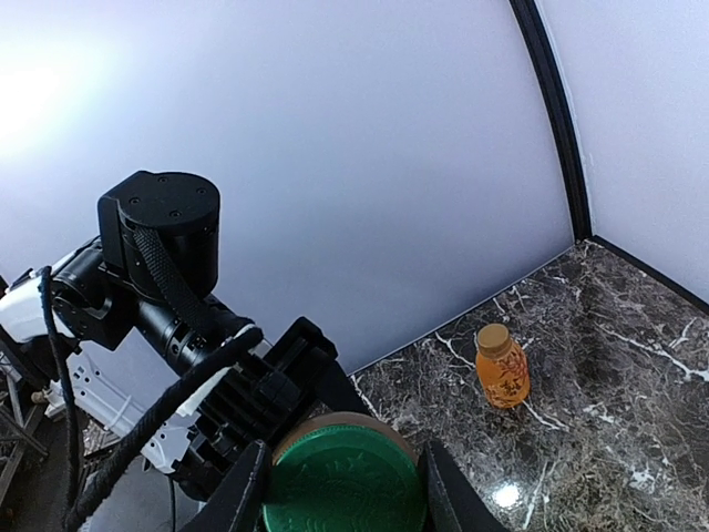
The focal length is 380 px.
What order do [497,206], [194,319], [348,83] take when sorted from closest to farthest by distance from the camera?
[194,319], [348,83], [497,206]

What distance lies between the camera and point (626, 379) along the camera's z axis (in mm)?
379

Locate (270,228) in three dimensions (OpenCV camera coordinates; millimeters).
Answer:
(-109, -57, 558)

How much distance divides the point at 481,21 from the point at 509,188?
285 millimetres

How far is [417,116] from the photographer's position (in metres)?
0.528

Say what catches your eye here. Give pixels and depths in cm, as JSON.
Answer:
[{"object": "tan-gold cap", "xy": [493, 336], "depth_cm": 41.3}, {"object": "orange bottle", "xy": [501, 367], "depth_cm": 40.9}]

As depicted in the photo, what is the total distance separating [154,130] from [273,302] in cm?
32.4

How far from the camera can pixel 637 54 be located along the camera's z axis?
33.4 cm

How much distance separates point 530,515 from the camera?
31.8 cm

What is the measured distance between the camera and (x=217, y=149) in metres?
0.494

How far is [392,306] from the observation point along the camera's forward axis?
65.3 cm

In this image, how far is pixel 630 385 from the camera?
37.1 centimetres

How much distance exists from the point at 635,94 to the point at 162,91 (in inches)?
25.74

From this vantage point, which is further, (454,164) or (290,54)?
(454,164)

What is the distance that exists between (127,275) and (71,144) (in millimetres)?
403

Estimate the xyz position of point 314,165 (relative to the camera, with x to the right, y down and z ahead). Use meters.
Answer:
(-0.043, -0.145, 0.531)

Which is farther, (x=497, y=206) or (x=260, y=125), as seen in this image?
(x=497, y=206)

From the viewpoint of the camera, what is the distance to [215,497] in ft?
0.211
